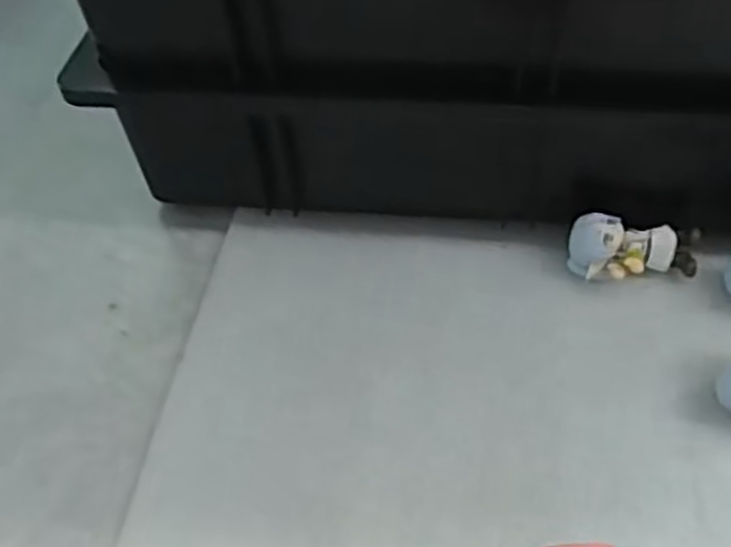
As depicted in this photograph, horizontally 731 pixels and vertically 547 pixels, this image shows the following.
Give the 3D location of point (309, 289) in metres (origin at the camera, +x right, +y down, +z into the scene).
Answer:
(-0.029, 0.008, 0.411)

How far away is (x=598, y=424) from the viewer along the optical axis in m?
0.350

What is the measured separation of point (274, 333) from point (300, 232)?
6.8cm

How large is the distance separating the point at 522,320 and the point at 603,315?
40 millimetres

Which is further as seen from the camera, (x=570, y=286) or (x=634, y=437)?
(x=570, y=286)

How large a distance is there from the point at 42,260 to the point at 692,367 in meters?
0.340

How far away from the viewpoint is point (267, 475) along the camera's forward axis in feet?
1.134

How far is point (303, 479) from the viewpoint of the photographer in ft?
1.128

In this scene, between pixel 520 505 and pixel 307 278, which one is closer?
pixel 520 505

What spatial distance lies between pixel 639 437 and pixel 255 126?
0.753 ft

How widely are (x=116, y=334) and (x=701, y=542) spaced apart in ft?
0.944

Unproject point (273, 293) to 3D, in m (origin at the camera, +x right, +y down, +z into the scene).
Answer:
(-0.047, 0.010, 0.409)

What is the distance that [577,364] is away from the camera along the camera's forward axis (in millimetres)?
371

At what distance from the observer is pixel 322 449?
35.2 centimetres

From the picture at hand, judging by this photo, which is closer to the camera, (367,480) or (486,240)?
(367,480)

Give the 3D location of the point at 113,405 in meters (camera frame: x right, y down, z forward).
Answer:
(-0.117, 0.062, 0.377)

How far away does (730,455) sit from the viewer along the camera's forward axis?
0.334 meters

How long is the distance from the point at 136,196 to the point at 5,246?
0.241 feet

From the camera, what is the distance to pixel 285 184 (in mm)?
420

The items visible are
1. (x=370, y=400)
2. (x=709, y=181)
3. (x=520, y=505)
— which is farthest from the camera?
(x=709, y=181)

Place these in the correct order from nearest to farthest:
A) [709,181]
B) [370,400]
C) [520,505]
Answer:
[520,505]
[370,400]
[709,181]

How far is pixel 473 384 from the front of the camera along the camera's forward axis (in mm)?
370

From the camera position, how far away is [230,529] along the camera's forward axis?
1.083 feet
